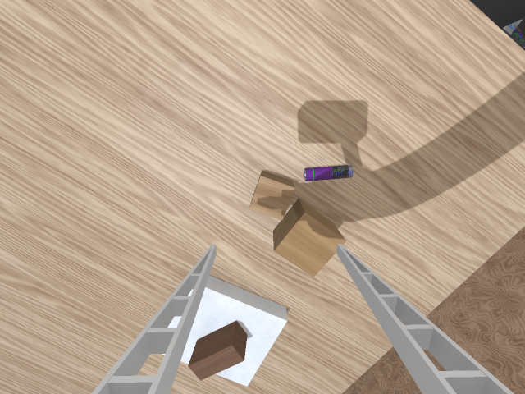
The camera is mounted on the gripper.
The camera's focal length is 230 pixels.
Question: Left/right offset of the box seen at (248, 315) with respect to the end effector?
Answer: 2.3 cm to the left

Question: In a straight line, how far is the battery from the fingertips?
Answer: approximately 13.7 cm

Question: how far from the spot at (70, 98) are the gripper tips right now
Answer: approximately 27.6 cm

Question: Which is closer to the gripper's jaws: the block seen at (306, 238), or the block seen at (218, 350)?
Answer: the block seen at (306, 238)

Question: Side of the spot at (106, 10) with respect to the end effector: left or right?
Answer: left

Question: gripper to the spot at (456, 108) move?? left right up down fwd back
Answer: 19.3 cm to the right, 8.9 cm up, 12.7 cm forward

